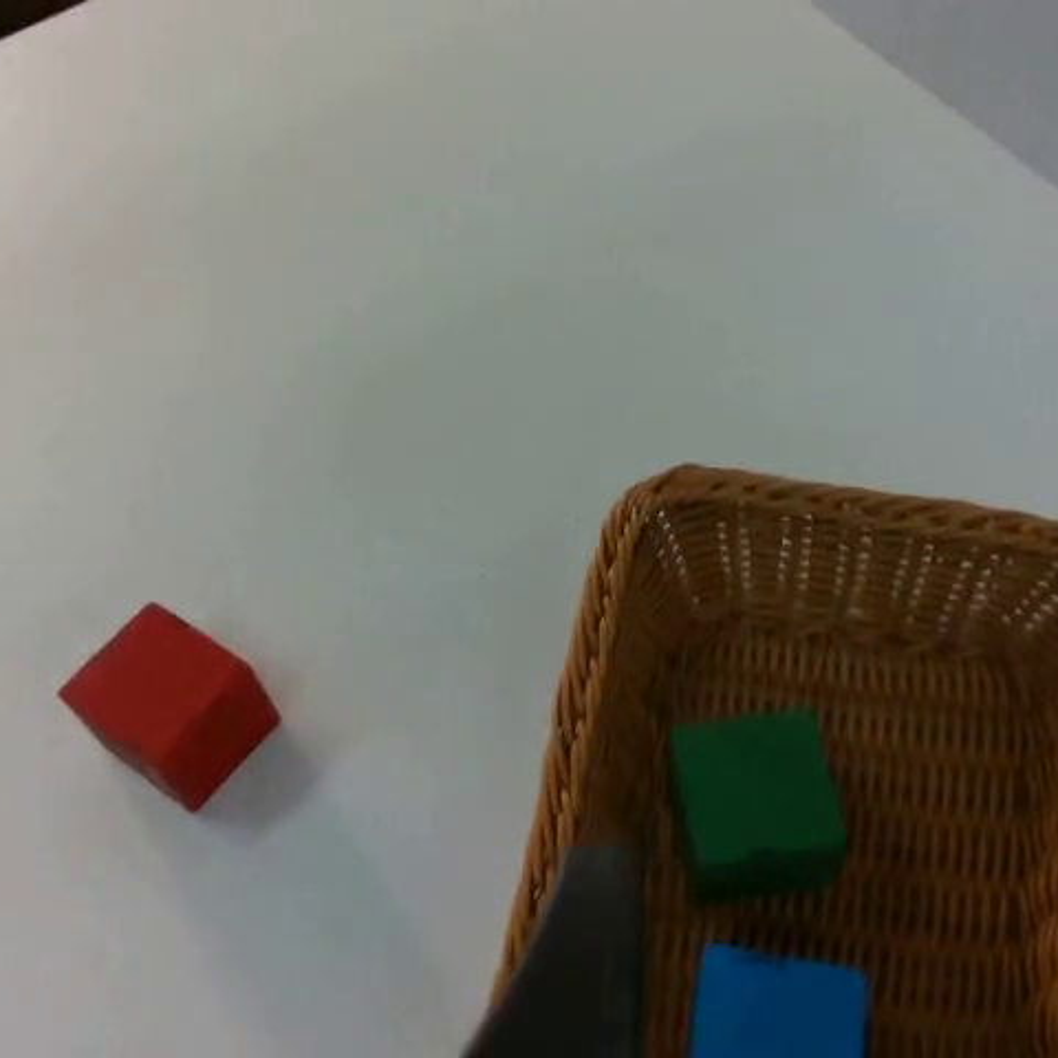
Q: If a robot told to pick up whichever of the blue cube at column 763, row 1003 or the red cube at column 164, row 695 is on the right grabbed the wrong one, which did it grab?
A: the red cube
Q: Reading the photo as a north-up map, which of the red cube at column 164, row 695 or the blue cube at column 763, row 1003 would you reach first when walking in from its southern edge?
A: the blue cube
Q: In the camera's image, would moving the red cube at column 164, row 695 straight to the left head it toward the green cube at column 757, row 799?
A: no
